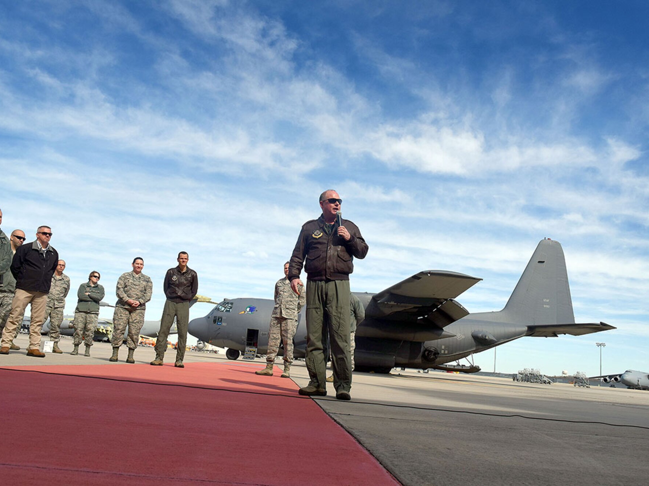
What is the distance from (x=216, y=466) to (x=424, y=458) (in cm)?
78

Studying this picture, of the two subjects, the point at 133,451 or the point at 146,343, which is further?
the point at 146,343

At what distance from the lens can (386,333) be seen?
549 inches

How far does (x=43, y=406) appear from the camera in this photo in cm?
245

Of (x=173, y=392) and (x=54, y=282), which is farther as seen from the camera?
(x=54, y=282)

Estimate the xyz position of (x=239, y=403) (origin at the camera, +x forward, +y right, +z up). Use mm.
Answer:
(3402, -569, -1076)

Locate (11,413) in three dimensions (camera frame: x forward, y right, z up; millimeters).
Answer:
(2149, -1308, -716)

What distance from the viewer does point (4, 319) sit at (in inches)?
307

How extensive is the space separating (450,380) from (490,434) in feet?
44.6

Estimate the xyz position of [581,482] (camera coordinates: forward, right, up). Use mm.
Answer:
(1665, 850, -796)

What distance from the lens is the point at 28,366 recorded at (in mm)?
4972

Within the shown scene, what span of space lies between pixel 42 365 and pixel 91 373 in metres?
0.85

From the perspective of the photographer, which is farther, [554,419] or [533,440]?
[554,419]

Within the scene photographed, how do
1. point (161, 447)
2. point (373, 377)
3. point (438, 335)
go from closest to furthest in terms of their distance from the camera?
point (161, 447), point (373, 377), point (438, 335)

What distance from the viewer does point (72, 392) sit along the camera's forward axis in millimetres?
3156

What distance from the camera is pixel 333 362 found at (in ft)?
14.7

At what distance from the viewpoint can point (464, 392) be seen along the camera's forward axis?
25.5 feet

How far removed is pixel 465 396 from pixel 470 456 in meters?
4.93

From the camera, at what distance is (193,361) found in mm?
11262

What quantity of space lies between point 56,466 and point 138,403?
162cm

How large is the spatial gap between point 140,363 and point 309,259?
16.1 feet

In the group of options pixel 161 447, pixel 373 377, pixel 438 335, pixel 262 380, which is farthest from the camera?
pixel 438 335

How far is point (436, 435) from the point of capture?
8.22ft
